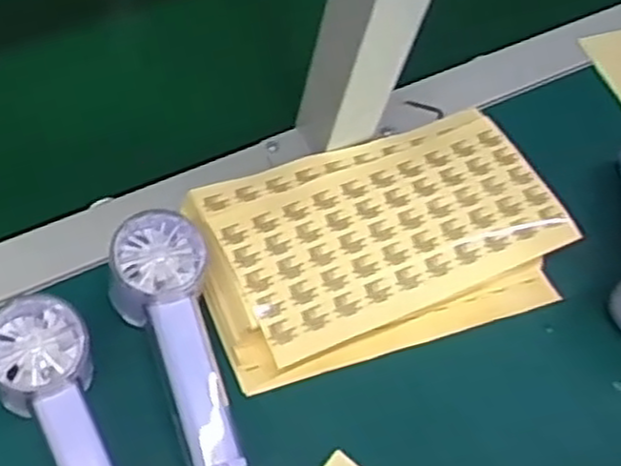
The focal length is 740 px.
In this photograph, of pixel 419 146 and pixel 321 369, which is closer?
pixel 321 369

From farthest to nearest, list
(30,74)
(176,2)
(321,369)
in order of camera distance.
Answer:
(30,74) → (176,2) → (321,369)

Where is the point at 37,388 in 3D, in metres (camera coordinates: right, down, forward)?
(-0.142, 0.082, 0.371)

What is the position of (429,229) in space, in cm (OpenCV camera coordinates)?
(7.3, -0.2, 48.8)

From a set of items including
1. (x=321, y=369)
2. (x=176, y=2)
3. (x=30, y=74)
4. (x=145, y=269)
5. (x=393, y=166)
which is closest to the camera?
(x=145, y=269)

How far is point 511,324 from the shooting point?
1.663ft

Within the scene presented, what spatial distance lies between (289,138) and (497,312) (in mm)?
183

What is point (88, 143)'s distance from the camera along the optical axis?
0.94 metres

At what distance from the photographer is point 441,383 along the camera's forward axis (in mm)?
535

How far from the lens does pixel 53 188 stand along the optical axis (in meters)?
0.98

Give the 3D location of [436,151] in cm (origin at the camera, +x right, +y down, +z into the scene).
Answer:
(8.3, -5.5, 52.4)

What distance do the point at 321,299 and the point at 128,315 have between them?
0.12 m

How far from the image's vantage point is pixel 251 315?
0.44m

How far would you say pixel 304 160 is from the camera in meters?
0.51

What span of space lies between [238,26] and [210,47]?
1.95 inches

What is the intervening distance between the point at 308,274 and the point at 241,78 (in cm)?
39.5

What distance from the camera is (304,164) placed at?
0.51 meters

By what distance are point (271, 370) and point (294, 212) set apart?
0.329 ft

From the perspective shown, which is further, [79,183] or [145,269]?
[79,183]

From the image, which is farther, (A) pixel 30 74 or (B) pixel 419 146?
(A) pixel 30 74

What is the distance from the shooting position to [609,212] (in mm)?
552

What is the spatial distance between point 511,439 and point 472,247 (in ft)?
0.50

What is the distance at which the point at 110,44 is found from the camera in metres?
0.88
